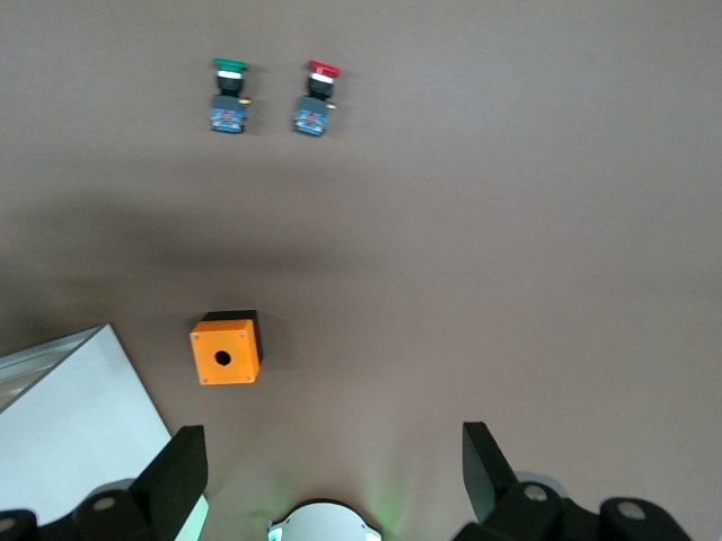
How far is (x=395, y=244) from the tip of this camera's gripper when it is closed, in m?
0.427

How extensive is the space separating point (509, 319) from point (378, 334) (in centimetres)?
18.5

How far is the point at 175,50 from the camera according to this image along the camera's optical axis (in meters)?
0.502

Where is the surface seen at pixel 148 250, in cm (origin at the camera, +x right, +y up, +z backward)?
(-28.7, 2.9, -58.0)

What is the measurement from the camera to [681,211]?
560mm

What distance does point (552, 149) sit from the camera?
53.6cm

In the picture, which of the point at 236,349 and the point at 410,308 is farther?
the point at 410,308

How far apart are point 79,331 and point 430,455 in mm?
555

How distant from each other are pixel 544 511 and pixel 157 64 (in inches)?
22.79

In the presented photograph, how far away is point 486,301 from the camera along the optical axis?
602 mm

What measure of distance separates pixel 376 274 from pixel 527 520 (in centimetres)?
49.8

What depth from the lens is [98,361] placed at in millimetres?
568

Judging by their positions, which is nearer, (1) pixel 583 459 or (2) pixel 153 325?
(2) pixel 153 325

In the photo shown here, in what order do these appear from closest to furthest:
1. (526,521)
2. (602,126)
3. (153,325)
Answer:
1. (526,521)
2. (602,126)
3. (153,325)

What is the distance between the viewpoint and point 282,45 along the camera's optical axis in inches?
19.69

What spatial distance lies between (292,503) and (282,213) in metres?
0.487

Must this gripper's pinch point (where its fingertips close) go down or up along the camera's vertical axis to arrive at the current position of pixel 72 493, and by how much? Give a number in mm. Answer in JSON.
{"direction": "down", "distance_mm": 179}

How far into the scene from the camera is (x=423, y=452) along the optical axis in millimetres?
686

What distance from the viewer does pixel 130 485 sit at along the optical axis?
114 mm

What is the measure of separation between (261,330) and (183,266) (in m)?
0.137

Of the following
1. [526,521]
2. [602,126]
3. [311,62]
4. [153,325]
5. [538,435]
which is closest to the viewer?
[526,521]

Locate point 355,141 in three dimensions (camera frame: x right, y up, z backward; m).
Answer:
(-0.009, 0.160, -0.534)

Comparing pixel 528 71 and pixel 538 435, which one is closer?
pixel 528 71

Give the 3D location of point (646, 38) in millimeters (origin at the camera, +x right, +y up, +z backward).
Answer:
(325, 268, -496)

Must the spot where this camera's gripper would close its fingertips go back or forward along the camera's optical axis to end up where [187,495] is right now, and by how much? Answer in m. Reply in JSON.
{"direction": "back", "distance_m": 0.029}

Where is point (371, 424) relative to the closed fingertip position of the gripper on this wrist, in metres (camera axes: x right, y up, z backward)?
(0.023, -0.174, -0.505)

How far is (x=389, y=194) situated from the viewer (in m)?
0.555
